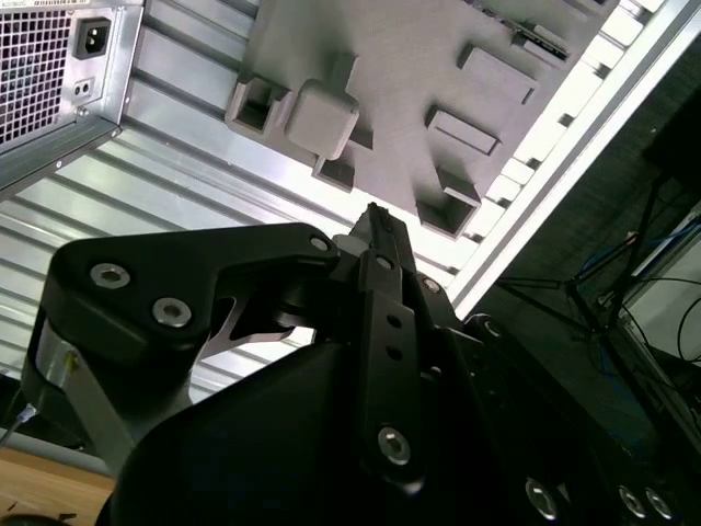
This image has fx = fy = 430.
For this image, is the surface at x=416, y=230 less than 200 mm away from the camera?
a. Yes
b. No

b

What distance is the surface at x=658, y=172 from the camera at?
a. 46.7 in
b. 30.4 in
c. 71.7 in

a

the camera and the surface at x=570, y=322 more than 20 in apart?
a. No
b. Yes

b

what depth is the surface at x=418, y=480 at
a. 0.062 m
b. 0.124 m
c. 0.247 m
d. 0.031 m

a

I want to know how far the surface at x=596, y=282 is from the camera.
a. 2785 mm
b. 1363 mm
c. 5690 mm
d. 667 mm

b

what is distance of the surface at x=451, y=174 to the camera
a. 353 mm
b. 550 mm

a

